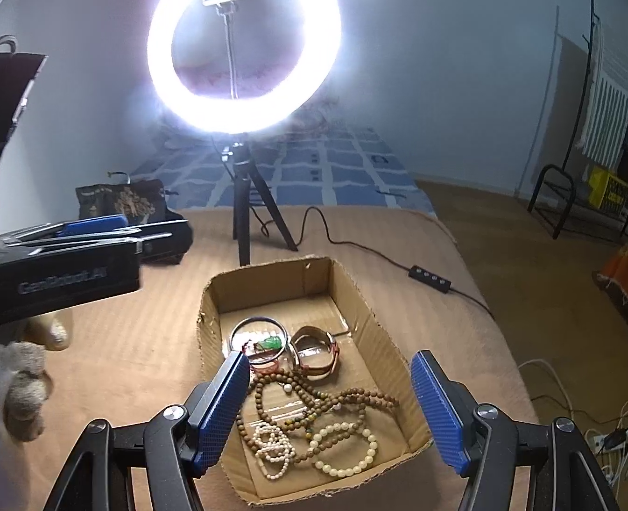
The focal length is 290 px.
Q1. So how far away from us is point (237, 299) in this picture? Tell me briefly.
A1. 35.6 cm.

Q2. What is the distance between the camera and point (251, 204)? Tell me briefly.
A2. The camera is 64.6 cm from point (251, 204).

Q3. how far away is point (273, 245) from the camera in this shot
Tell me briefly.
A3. I'd say 49.7 cm.

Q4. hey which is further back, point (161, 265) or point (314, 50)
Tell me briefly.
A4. Point (161, 265) is farther.

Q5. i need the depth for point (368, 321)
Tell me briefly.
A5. About 29.7 cm from the camera.

